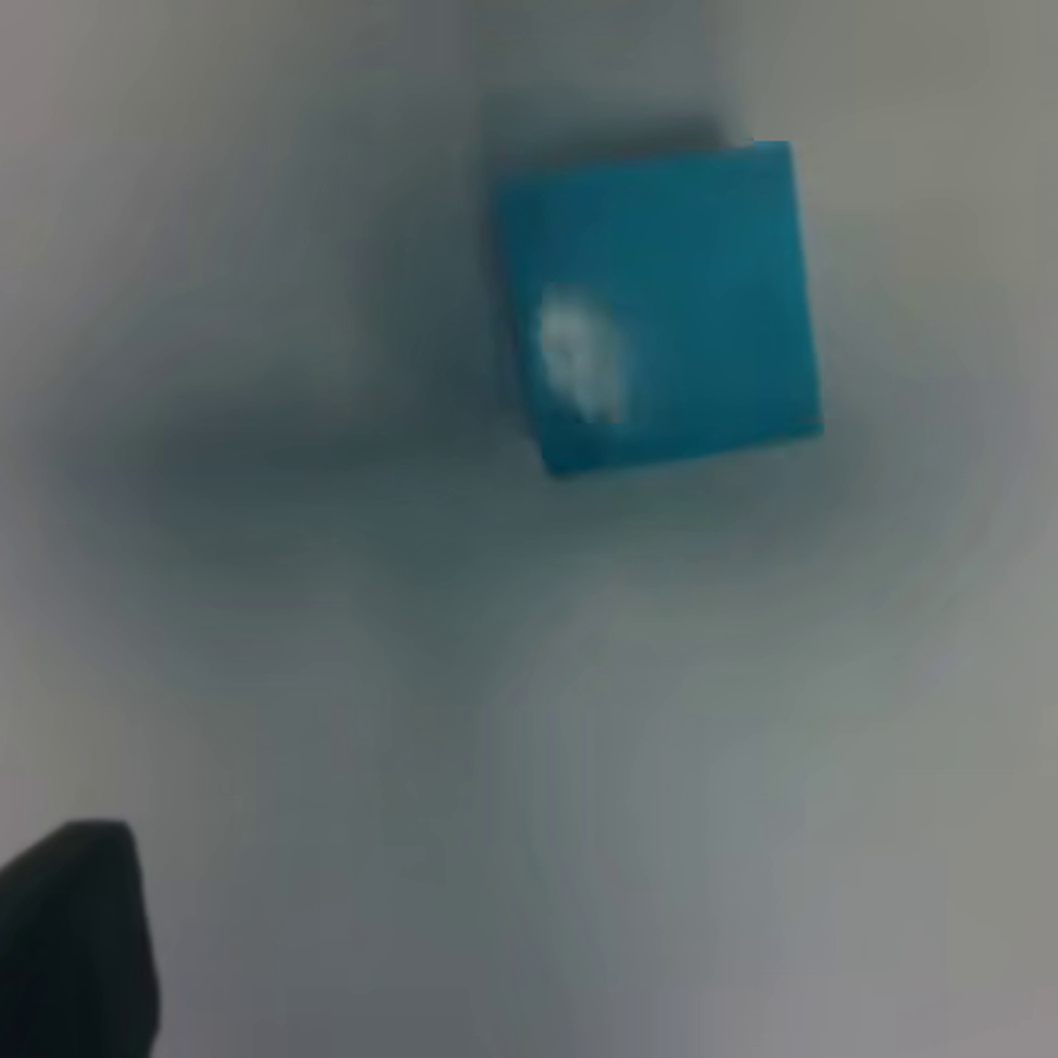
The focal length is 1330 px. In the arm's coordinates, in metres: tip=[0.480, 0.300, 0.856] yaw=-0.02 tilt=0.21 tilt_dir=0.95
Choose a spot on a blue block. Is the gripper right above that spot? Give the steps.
Blue block: pixel (653, 274)
Spot straight below the gripper: (563, 570)
Error right in the picture ≈ 0.010 m
Error up in the picture ≈ 0.050 m
Picture right, in the arm's axes = (cos(yaw), sin(yaw)) = (cos(-0.02), sin(-0.02)) = (1.000, -0.020)
Picture up, in the arm's axes = (-sin(yaw), cos(yaw)) = (0.020, 1.000)
Move = error right · picture right + error up · picture up = 0.010 · (1.000, -0.020) + 0.050 · (0.020, 1.000) = (0.011, 0.050) m
Goal = tip + move = (0.480, 0.300) + (0.011, 0.050) = (0.491, 0.350) m
Length of the move = √(0.011² + 0.050²) = 0.051 m
Lined up (within 0.02 m)? 0.051 ≥ 0.02, so no
